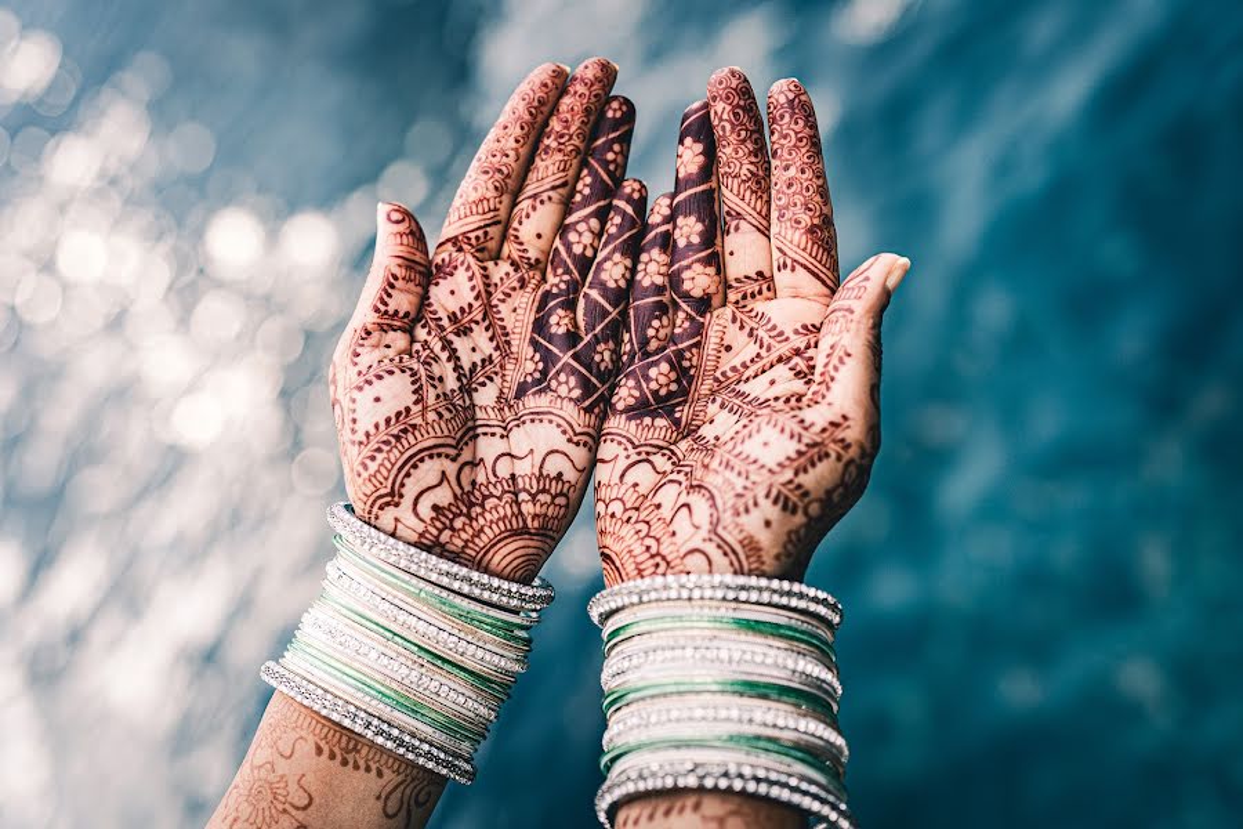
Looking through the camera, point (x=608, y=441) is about 15.1 in away.
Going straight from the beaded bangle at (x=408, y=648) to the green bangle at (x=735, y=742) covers 4.6 in.
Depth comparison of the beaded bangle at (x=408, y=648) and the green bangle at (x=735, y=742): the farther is the beaded bangle.
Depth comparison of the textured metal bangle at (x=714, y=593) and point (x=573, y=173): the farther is point (x=573, y=173).
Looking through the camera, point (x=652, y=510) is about 14.0 in away.
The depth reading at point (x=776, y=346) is 14.6 in.
